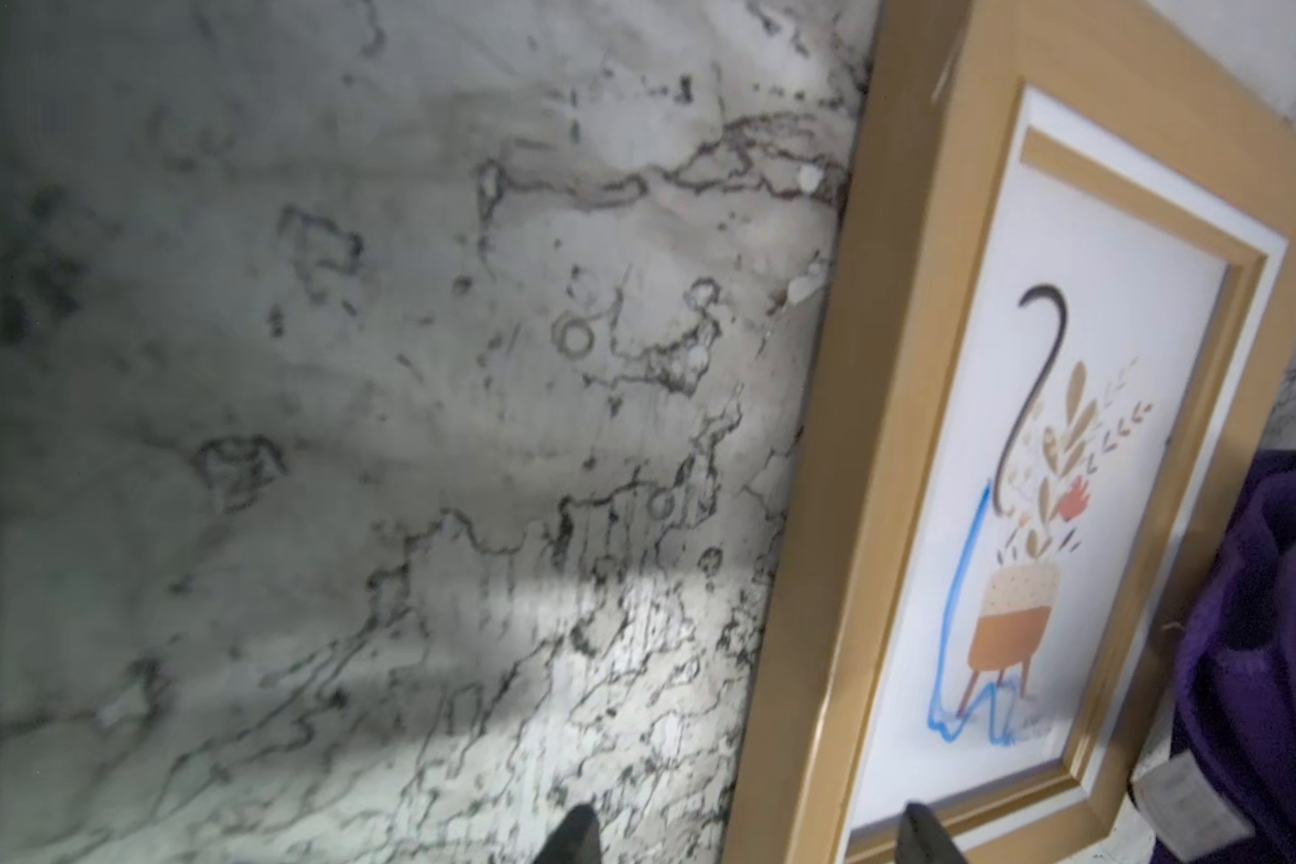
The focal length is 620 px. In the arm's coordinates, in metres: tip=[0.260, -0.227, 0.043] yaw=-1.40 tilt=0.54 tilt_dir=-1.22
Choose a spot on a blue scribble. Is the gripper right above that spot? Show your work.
Blue scribble: pixel (946, 621)
Going straight down, the gripper lands at: (645, 700)
Error right in the picture ≈ 0.067 m
Error up in the picture ≈ 0.003 m
Picture right, in the arm's axes = (cos(yaw), sin(yaw)) = (cos(-1.40), sin(-1.40)) = (0.170, -0.985)
Picture up, in the arm's axes = (-sin(yaw), cos(yaw)) = (0.985, 0.170)
Move = error right × picture right + error up × picture up = 0.067 × (0.170, -0.985) + 0.003 × (0.985, 0.170) = (0.014, -0.065) m
New position = tip + move = (0.260, -0.227) + (0.014, -0.065) = (0.274, -0.292) m
Distance to move = √(0.014² + (-0.065)²) = 0.066 m
Lined up (within 0.02 m)? 0.066 ≥ 0.02, so no
